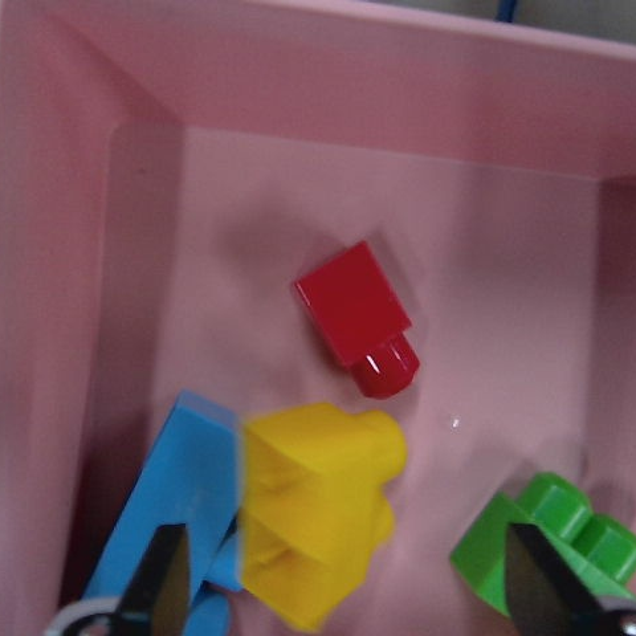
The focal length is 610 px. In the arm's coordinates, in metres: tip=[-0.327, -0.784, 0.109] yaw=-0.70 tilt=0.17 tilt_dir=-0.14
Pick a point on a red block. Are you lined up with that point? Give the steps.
Red block: pixel (353, 305)
Where the gripper would land: (336, 511)
Offset right in the image: about 0.017 m
Offset up in the image: about 0.061 m
Image right, in the arm's axes = (cos(yaw), sin(yaw)) = (cos(-0.70), sin(-0.70)) = (0.765, -0.644)
Image up, in the arm's axes = (-sin(yaw), cos(yaw)) = (0.644, 0.765)
Move = offset right * image right + offset up * image up = 0.017 * (0.765, -0.644) + 0.061 * (0.644, 0.765) = (0.052, 0.036) m
Target = tip + move = (-0.327, -0.784) + (0.052, 0.036) = (-0.275, -0.748) m
Distance to move = sqrt(0.052^2 + 0.036^2) = 0.063 m
Lined up (within 0.02 m)? 0.063 >= 0.02, so no
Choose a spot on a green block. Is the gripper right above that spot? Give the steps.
Green block: pixel (598, 546)
Where the gripper would land: (336, 511)
Offset right in the image: about 0.120 m
Offset up in the image: about -0.041 m
Image right, in the arm's axes = (cos(yaw), sin(yaw)) = (cos(-0.70), sin(-0.70)) = (0.765, -0.644)
Image up, in the arm's axes = (-sin(yaw), cos(yaw)) = (0.644, 0.765)
Move = offset right * image right + offset up * image up = 0.120 * (0.765, -0.644) + (-0.041) * (0.644, 0.765) = (0.065, -0.109) m
Target = tip + move = (-0.327, -0.784) + (0.065, -0.109) = (-0.262, -0.893) m
Distance to move = sqrt(0.065^2 + (-0.109)^2) = 0.127 m
Lined up (within 0.02 m)? 0.127 >= 0.02, so no
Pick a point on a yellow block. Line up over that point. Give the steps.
Yellow block: pixel (318, 463)
Where the gripper would land: (336, 511)
Offset right in the image: about -0.006 m
Offset up in the image: about 0.015 m
Image right, in the arm's axes = (cos(yaw), sin(yaw)) = (cos(-0.70), sin(-0.70)) = (0.765, -0.644)
Image up, in the arm's axes = (-sin(yaw), cos(yaw)) = (0.644, 0.765)
Move = offset right * image right + offset up * image up = -0.006 * (0.765, -0.644) + 0.015 * (0.644, 0.765) = (0.005, 0.015) m
Target = tip + move = (-0.327, -0.784) + (0.005, 0.015) = (-0.322, -0.769) m
Distance to move = sqrt(0.005^2 + 0.015^2) = 0.016 m
Already lined up (within 0.02 m)? 0.016 < 0.02, so yes
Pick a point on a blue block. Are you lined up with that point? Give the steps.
Blue block: pixel (188, 482)
Where the gripper would land: (336, 511)
Offset right in the image: about -0.046 m
Offset up in the image: about -0.004 m
Image right, in the arm's axes = (cos(yaw), sin(yaw)) = (cos(-0.70), sin(-0.70)) = (0.765, -0.644)
Image up, in the arm's axes = (-sin(yaw), cos(yaw)) = (0.644, 0.765)
Move = offset right * image right + offset up * image up = -0.046 * (0.765, -0.644) + (-0.004) * (0.644, 0.765) = (-0.038, 0.027) m
Target = tip + move = (-0.327, -0.784) + (-0.038, 0.027) = (-0.365, -0.757) m
Distance to move = sqrt((-0.038)^2 + 0.027^2) = 0.047 m
Lined up (within 0.02 m)? 0.047 >= 0.02, so no
